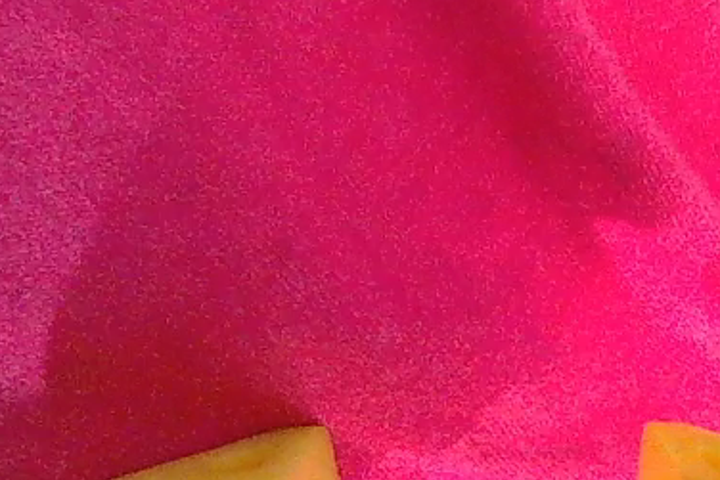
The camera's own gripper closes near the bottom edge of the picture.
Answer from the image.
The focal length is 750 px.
jaw tips to the red cloth near <307, 81> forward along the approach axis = 1 cm.
finger alignment to the red cloth near <307, 81> = 2 cm to the left, 5 cm up.
